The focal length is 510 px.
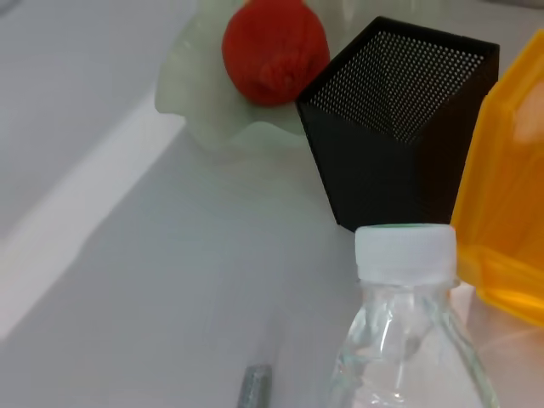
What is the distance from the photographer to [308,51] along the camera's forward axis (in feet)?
1.281

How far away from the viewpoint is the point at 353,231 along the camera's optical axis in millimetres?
331

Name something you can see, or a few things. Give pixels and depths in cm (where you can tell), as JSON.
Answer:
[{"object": "bottle", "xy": [406, 324]}, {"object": "pen holder", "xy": [399, 127], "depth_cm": 32.6}]

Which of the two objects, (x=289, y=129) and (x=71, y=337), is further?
(x=289, y=129)

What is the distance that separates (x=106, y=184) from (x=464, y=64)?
29.5cm

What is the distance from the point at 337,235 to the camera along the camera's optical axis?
13.11 inches

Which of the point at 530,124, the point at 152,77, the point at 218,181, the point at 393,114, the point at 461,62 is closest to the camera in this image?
the point at 530,124

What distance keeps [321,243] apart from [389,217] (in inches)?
2.51

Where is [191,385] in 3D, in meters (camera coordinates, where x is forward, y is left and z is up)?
(0.298, 0.049, -0.104)

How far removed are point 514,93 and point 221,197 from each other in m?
0.228

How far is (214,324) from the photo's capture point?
1.043ft

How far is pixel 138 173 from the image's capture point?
16.81 inches

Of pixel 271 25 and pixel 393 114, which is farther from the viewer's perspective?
pixel 271 25

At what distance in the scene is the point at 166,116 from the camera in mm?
466

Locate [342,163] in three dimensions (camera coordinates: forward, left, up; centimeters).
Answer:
(27.2, -3.4, 2.2)

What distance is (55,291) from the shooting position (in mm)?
372

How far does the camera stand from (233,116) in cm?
42.9

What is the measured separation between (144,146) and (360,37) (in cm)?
23.9
